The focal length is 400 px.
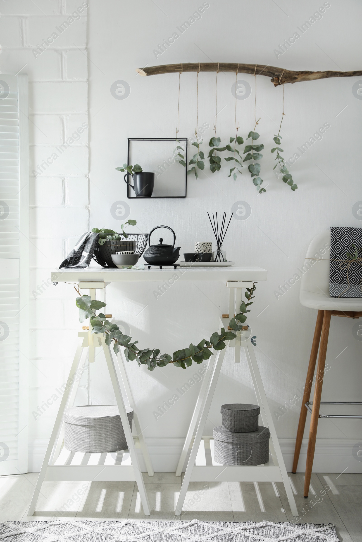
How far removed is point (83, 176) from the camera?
200 centimetres

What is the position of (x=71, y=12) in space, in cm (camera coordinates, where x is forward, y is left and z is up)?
(196, 54, 127)

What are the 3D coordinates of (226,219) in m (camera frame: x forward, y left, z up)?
(2.01, -0.23, 0.26)

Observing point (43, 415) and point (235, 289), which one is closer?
point (235, 289)

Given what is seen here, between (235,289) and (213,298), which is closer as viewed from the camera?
(235,289)

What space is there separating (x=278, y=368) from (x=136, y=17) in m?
1.88

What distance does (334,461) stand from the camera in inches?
79.2

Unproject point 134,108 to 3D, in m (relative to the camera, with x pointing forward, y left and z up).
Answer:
(1.99, 0.23, 0.81)

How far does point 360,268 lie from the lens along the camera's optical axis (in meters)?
1.96

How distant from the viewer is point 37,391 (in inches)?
79.8

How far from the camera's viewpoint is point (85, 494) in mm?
1802

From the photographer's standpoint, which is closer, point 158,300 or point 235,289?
point 235,289

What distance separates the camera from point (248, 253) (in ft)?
6.63

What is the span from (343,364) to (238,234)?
33.3 inches

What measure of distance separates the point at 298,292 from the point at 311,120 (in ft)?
2.82

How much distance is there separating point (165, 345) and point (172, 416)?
0.36 m

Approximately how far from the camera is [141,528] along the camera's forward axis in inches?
61.5

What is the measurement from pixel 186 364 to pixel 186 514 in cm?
60

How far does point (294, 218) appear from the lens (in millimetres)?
2018

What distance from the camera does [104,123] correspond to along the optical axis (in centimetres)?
199

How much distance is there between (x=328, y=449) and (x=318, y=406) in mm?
422
